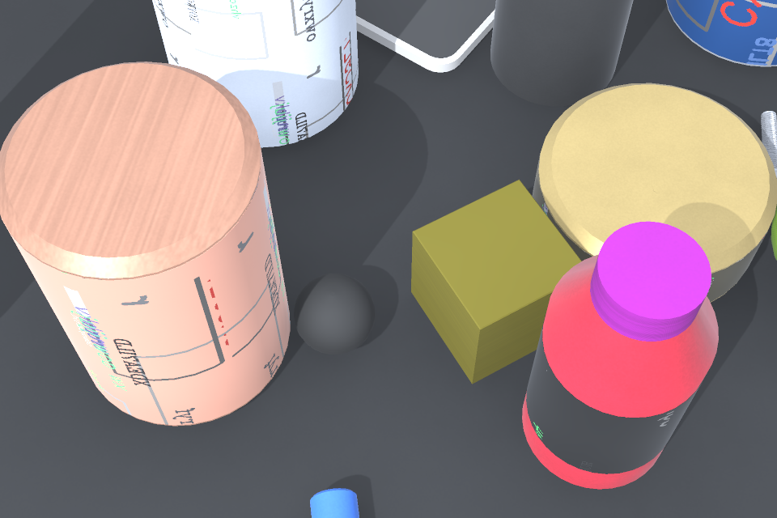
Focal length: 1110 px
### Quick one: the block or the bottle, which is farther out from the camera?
The block.

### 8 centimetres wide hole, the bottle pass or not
Yes.

